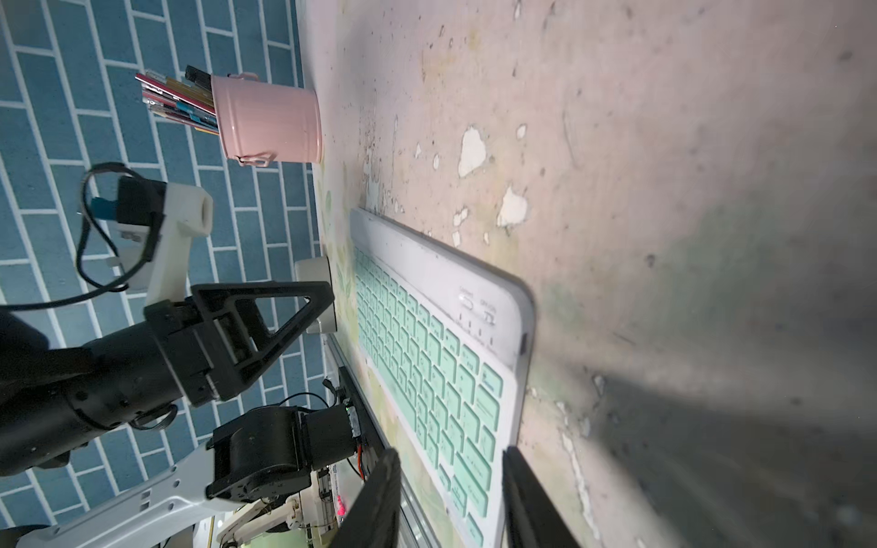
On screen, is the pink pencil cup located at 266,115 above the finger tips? Yes.
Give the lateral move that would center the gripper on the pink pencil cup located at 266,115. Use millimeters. Left by 218 mm.
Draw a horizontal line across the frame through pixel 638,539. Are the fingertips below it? No.
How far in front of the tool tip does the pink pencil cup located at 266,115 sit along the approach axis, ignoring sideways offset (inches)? About 14.1 in.
